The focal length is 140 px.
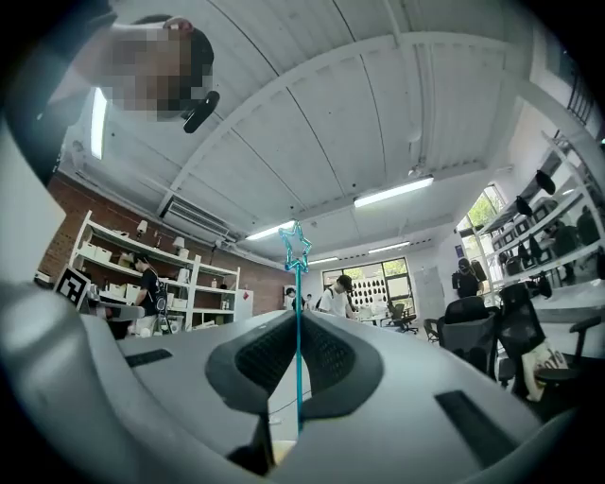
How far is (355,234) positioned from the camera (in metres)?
3.83

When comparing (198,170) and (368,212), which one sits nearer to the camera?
(198,170)

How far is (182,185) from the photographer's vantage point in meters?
1.97

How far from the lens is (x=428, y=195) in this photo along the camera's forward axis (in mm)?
2244

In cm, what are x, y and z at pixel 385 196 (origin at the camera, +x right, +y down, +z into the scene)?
(124.2, -63.0, 185.6)

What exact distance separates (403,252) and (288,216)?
16.511 ft

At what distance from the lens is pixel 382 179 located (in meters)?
2.03

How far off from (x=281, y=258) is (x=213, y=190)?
3.59 metres

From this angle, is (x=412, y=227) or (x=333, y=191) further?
(x=412, y=227)

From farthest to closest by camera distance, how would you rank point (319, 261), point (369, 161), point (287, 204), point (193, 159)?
point (319, 261)
point (287, 204)
point (369, 161)
point (193, 159)

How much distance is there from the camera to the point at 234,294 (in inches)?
115.56

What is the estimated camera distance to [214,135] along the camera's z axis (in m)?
1.17

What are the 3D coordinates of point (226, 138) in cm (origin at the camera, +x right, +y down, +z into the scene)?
(-89.9, -122.5, 140.2)

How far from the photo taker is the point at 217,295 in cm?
315.6

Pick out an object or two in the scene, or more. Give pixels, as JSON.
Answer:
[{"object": "thin blue stick", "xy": [298, 351]}]

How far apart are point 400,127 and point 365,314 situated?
12.770 feet

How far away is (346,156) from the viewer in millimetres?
1709

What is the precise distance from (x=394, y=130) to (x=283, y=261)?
499.5 centimetres
